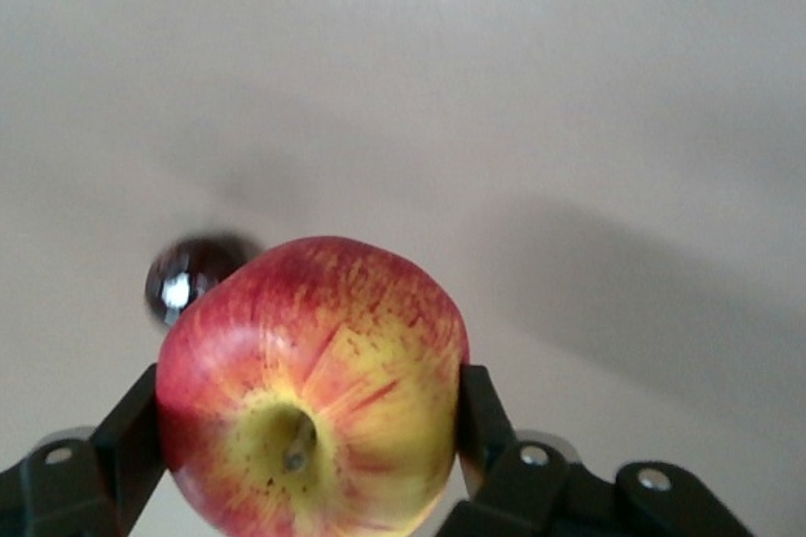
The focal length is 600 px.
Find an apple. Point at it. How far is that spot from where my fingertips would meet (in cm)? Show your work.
Where the fingertips would meet: pixel (316, 407), depth ≈ 16.4 cm
Apple: pixel (309, 371), depth ≈ 11.3 cm
Ahead = object depth - fingertip depth = 11.3 - 16.4 = -5.1 cm
Right of the fingertips ≈ 0.2 cm
Down from the fingertips ≈ -2.6 cm
Distance = √(ahead² + right² + down²) = √((-5.1)² + 0.2² + (-2.6)²) = 5.7 cm
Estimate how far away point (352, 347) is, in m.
0.114
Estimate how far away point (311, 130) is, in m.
0.329
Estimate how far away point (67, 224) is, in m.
0.430
